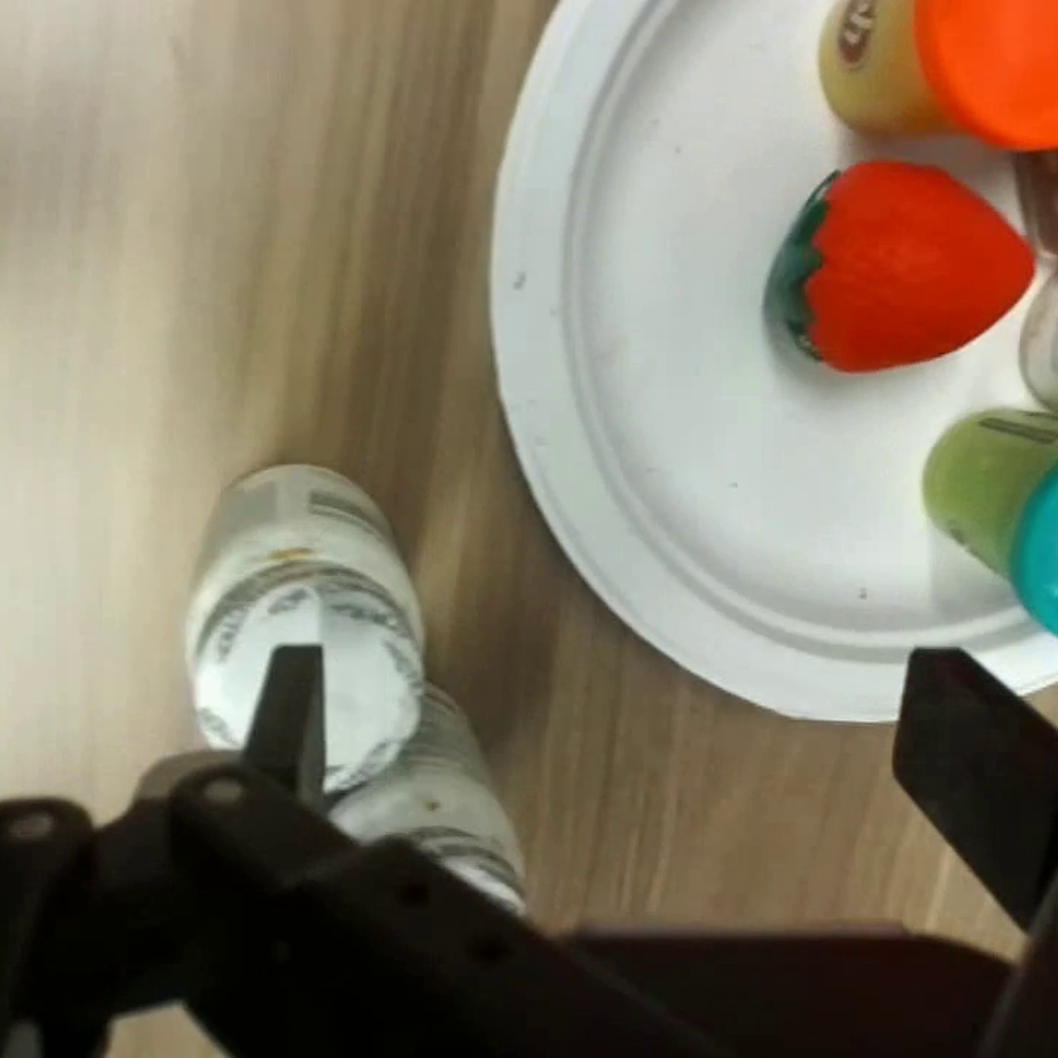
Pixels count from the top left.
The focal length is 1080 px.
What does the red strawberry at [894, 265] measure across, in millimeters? Just about 41 mm.
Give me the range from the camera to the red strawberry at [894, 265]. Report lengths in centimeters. The depth is 21.6 cm.
